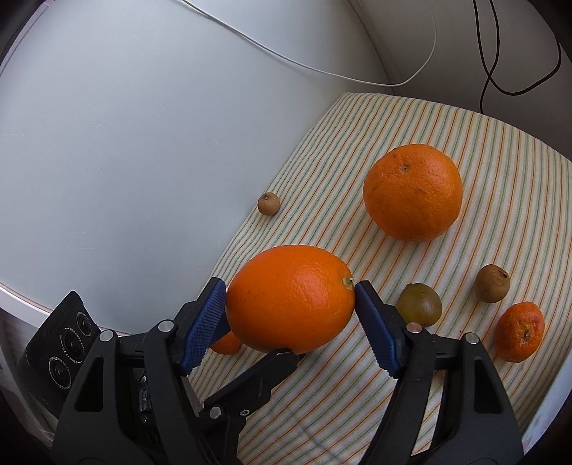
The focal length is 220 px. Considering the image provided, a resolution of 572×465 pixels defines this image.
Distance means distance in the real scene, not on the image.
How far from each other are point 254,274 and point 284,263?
16 millimetres

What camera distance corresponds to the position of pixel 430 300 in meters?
0.104

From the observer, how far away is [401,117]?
0.632ft

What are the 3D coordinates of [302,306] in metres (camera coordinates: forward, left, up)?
(0.092, -0.007, -0.035)

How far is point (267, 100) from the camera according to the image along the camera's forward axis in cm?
22.5

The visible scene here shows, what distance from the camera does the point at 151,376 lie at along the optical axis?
45mm

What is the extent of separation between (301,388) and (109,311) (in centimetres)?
24.1

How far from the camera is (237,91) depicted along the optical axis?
0.200 m

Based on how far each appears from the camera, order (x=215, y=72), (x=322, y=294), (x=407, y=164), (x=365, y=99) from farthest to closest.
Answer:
(x=365, y=99) → (x=215, y=72) → (x=407, y=164) → (x=322, y=294)

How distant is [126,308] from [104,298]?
3.3 cm

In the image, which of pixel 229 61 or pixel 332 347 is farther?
pixel 229 61

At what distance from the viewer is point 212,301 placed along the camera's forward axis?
0.092 metres

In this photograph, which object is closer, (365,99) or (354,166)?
(354,166)

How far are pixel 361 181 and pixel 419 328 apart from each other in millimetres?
152

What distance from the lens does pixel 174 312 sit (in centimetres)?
26.0

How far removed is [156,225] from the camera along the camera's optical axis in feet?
0.678

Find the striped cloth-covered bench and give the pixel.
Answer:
[501, 150]

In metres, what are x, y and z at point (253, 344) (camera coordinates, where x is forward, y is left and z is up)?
(0.101, 0.017, -0.060)
